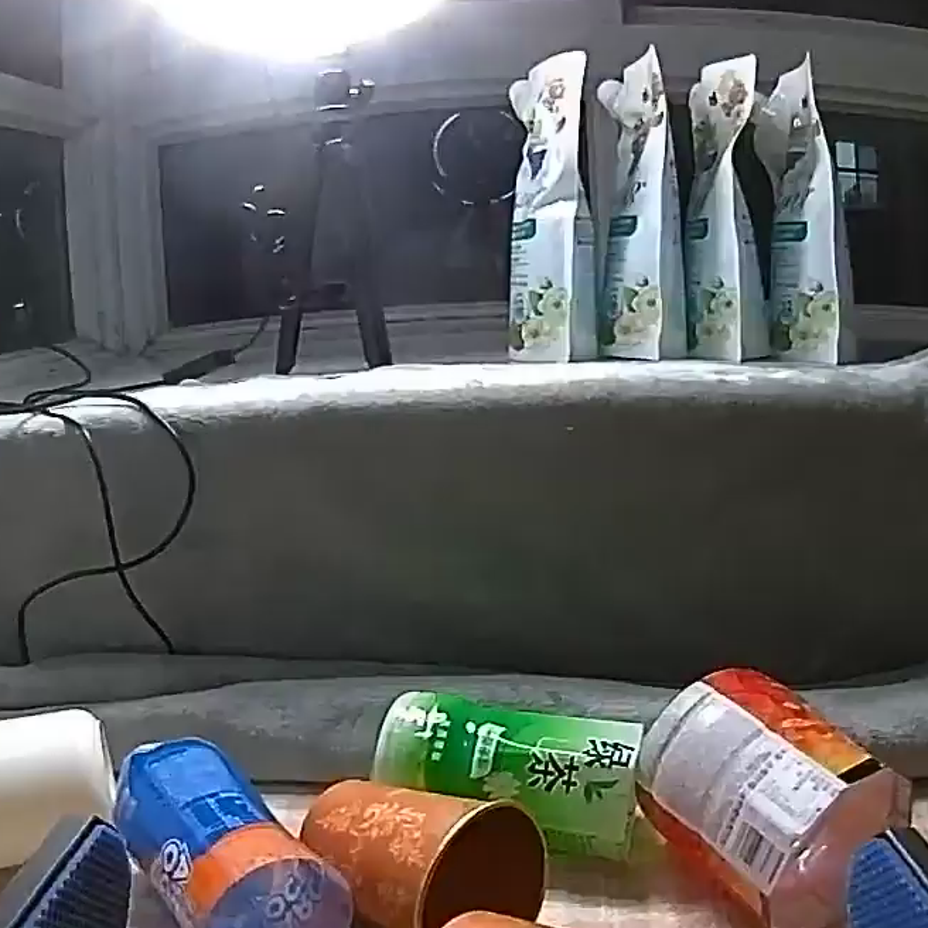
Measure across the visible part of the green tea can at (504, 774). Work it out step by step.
Physical size ≈ 11.7 cm
Opposite edges: (374, 753), (635, 795)
Size in the image = √((635 - 374)² + (795 - 753)²) = 264 px
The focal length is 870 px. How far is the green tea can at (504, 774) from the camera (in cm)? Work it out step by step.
Depth = focal length × physical size / size in the image = 870 × 11.7 / 264 = 38.6 cm
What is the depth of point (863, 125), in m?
1.060
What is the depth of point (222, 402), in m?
0.457
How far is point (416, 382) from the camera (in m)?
0.454
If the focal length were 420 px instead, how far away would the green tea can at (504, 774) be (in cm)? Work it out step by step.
Depth = focal length × physical size / size in the image = 420 × 11.7 / 264 = 18.6 cm
